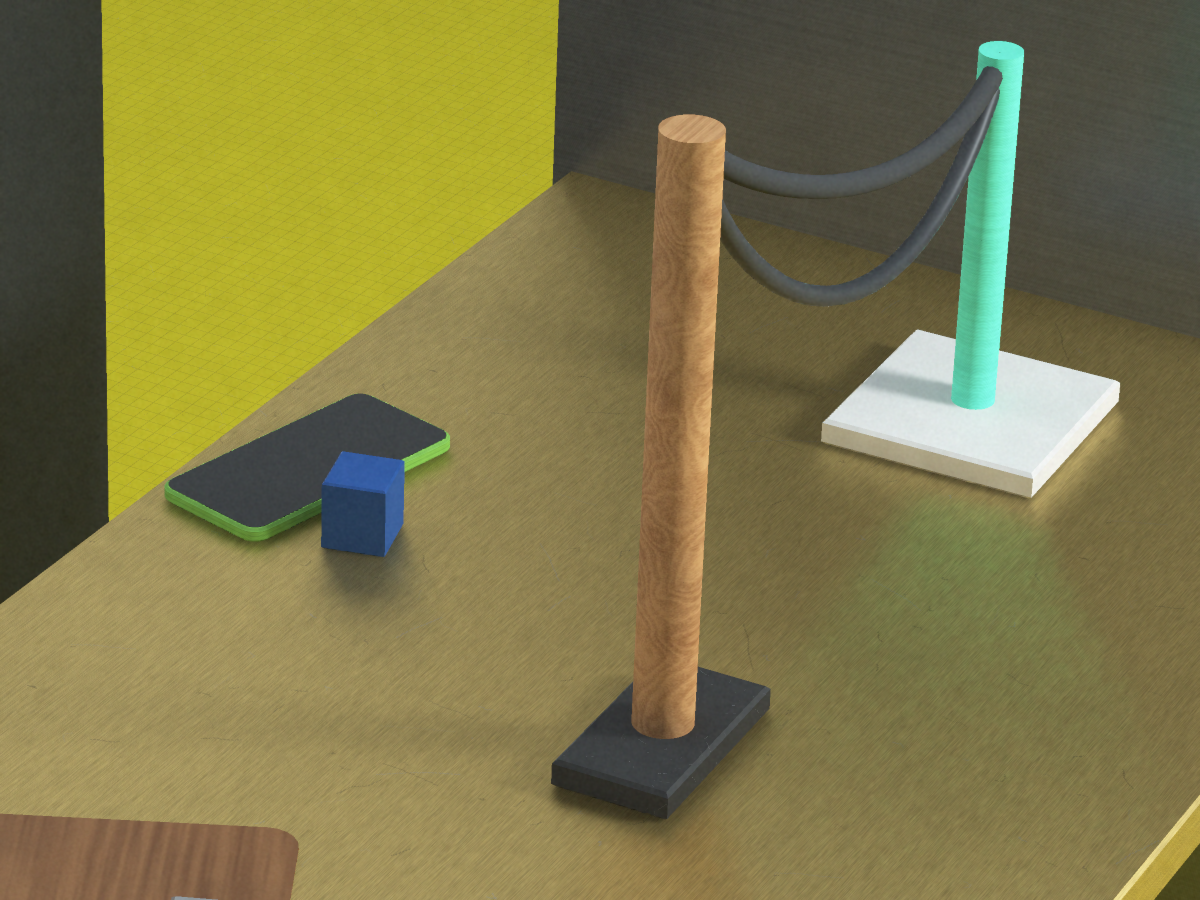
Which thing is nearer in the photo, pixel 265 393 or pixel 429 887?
pixel 429 887

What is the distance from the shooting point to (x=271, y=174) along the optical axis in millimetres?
4320

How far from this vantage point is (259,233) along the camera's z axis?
4.218 m

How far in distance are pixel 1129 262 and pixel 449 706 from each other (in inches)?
22.11

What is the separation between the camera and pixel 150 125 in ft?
14.433

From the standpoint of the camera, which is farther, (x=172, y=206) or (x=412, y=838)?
(x=172, y=206)

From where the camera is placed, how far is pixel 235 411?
154.98 inches

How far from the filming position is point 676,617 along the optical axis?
2.272 m

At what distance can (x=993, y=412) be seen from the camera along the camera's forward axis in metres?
2.598

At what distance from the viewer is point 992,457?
100.57 inches

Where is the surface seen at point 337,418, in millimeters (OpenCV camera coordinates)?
(-137, -16, 2580)

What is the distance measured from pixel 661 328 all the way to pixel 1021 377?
0.473m

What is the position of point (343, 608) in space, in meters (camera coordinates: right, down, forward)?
(-0.126, 0.078, 2.426)

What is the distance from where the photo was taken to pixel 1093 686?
238.7 cm

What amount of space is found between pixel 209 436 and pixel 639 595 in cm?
165.6

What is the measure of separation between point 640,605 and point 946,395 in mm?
386

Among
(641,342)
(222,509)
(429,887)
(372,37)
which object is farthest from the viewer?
(372,37)
